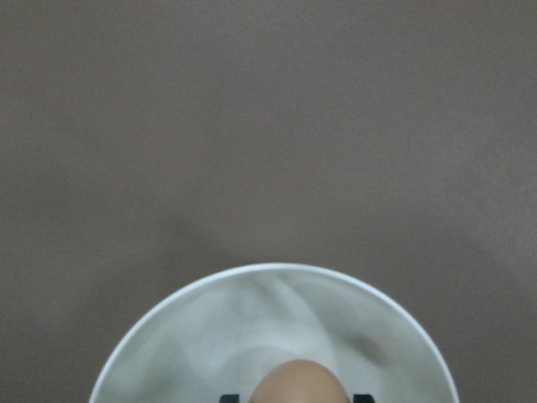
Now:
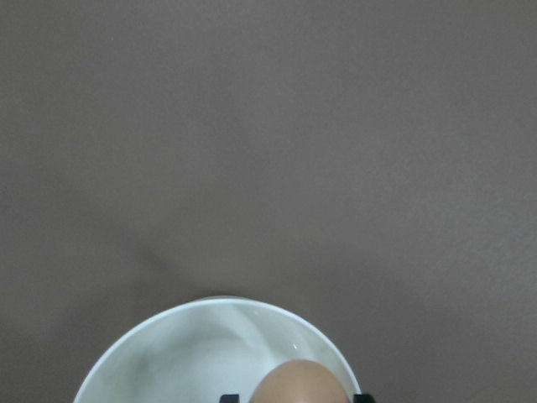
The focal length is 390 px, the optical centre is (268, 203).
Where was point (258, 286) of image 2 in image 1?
[312, 253]
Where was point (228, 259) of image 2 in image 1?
[274, 219]
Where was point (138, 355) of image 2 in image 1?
[169, 338]
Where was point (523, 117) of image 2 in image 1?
out of view
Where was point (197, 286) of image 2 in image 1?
[238, 254]
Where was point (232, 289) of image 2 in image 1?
[280, 256]
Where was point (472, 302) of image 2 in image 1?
out of view
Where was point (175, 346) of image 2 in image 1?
[215, 327]
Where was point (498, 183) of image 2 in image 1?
out of view
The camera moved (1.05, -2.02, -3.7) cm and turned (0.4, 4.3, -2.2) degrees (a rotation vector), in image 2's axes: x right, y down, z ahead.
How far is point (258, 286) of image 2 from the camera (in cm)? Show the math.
Match in image 1: (312, 253)
Lens distortion: small
Corrected for the turn = (312, 253) rotated by (-0.4, -4.3, 2.2) degrees = (281, 257)
Disparity in y = 257 - 286 = -29 px
Pixels from centre = 257 - 203 = 54 px
Depth = (focal length · move down - pixels from centre · move ahead) / disparity = (390 · (-2.02) - 54 · (-3.7)) / (-29) = (-787.8 - (-199.8)) / (-29) = -588 / (-29) = 20.3 cm
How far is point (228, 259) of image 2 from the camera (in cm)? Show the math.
Match in image 1: (274, 219)
Lens distortion: small
Corrected for the turn = (274, 219) rotated by (-0.4, -4.3, 2.2) degrees = (244, 221)
Disparity in y = 221 - 259 = -38 px
Pixels from centre = 221 - 203 = 18 px
Depth = (focal length · move down - pixels from centre · move ahead) / disparity = (390 · (-2.02) - 18 · (-3.7)) / (-38) = (-787.8 - (-66.6)) / (-38) = -721.2 / (-38) = 19.0 cm
